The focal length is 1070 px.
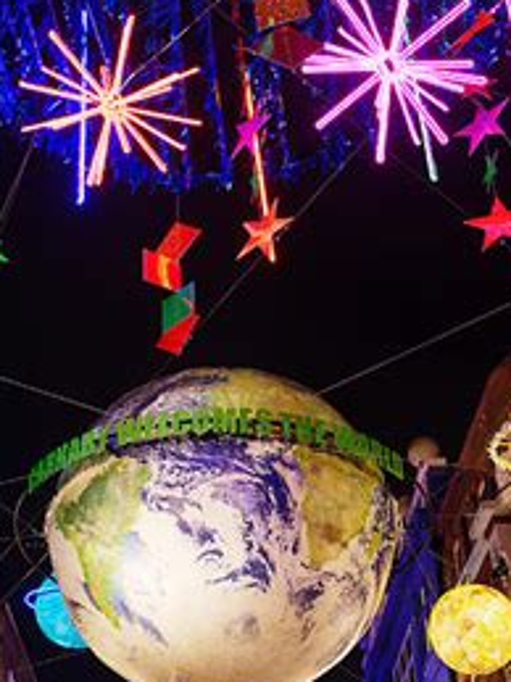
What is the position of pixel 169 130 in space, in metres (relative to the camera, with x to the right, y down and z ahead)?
(-0.89, -2.15, 11.31)

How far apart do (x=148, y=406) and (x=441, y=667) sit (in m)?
21.5

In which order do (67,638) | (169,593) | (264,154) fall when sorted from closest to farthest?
1. (169,593)
2. (264,154)
3. (67,638)

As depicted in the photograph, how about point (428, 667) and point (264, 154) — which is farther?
point (428, 667)

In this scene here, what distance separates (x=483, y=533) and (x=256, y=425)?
52.6ft

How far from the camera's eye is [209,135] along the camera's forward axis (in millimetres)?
11281

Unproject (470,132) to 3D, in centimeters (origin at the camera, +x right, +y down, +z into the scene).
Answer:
(193, -186, 997)

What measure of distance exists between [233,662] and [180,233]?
4.50m

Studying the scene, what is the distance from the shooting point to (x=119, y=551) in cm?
625

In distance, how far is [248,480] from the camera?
6.27 meters

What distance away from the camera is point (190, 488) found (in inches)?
245

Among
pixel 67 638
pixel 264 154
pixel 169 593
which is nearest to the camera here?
pixel 169 593

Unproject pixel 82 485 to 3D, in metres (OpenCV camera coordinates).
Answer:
(-1.08, 0.91, 6.62)

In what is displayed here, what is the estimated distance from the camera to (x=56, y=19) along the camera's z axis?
33.2ft

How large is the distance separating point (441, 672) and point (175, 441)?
2177cm

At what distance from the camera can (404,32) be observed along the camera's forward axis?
9.84m

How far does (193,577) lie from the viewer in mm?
6084

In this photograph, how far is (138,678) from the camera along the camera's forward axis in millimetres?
6479

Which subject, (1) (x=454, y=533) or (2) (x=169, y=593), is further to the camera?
(1) (x=454, y=533)

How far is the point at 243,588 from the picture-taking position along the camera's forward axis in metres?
6.08

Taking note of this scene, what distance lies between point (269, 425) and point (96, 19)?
17.6 ft

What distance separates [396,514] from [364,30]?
4.83 meters

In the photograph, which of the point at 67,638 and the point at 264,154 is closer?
the point at 264,154
